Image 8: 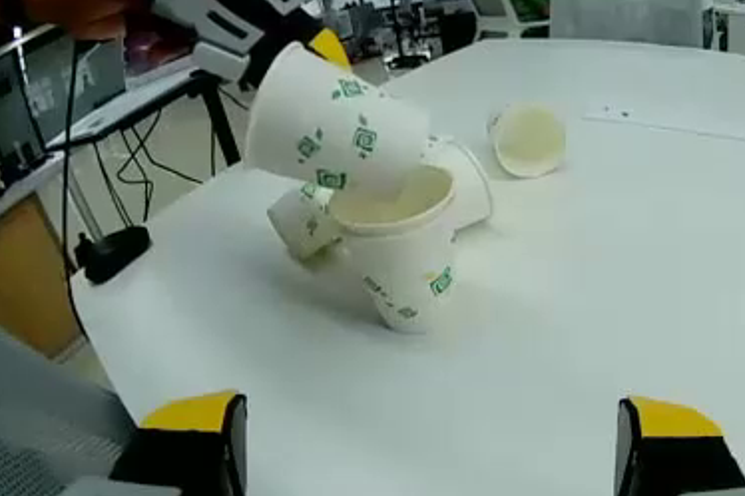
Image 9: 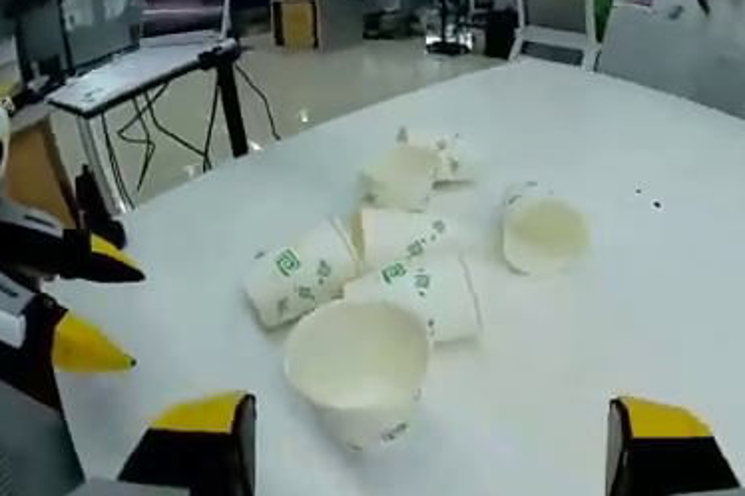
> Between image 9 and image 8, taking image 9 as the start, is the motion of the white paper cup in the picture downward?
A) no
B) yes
A) no
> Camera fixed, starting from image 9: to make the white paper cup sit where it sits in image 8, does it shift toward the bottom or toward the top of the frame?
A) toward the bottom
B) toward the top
B) toward the top
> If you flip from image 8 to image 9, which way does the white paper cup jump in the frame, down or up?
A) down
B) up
A) down
